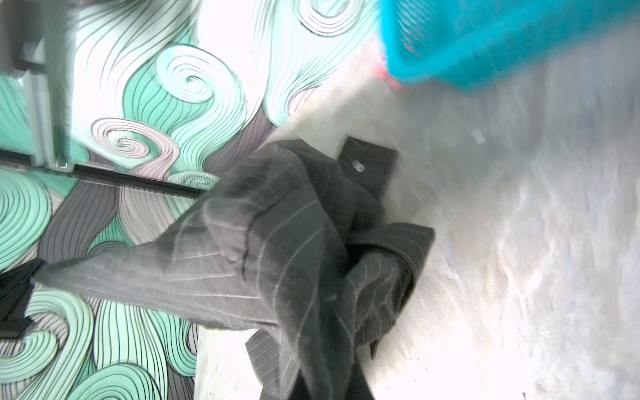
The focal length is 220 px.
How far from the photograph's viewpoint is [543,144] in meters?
0.203

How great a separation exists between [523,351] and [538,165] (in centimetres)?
15.2

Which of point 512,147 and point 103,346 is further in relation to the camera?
point 103,346

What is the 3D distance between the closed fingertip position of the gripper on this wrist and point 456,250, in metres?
0.195

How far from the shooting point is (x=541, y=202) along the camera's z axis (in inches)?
7.75

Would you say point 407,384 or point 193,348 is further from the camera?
point 193,348

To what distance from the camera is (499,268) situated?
20.9 cm

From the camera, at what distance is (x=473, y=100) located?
9.84 inches

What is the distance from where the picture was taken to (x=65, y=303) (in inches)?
21.38

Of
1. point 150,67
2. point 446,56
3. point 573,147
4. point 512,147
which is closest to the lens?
point 446,56

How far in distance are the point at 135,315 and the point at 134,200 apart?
1.044ft

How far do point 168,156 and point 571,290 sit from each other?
0.830 meters

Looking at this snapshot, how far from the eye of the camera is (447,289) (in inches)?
9.25

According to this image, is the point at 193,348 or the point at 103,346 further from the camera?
the point at 193,348

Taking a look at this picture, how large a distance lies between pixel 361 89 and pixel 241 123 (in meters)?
0.336

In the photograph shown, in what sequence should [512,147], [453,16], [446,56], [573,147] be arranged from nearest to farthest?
1. [446,56]
2. [573,147]
3. [512,147]
4. [453,16]

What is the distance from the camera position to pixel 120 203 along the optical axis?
67.8cm

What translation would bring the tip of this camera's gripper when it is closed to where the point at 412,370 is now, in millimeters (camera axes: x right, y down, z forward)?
(93, 126, 149)

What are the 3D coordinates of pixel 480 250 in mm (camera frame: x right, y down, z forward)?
(150, 49, 222)

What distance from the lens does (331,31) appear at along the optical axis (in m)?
0.397

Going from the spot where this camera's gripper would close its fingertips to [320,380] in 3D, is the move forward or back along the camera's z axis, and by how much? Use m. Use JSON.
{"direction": "back", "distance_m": 0.034}

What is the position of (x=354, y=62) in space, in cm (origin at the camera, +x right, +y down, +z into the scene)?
(4.7, -22.5, 40.1)

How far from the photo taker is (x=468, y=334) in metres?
0.216

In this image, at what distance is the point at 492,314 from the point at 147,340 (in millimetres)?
825

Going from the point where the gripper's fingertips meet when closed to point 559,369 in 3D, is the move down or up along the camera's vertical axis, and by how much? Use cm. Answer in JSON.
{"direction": "down", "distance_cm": 7.4}

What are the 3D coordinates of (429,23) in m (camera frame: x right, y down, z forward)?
(0.110, -0.176, 0.244)

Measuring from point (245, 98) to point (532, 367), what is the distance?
1.914 feet
